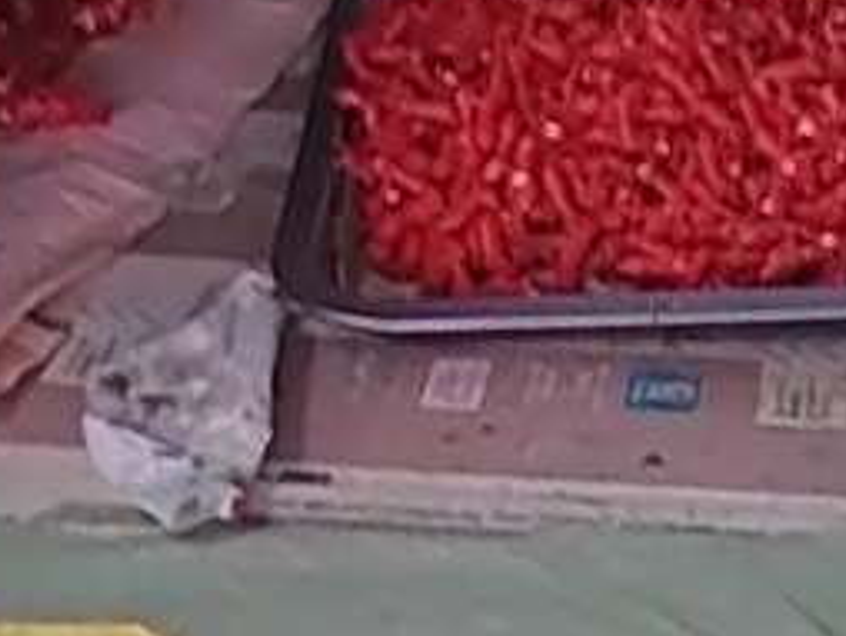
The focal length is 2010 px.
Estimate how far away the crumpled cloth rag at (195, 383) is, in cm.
50.5
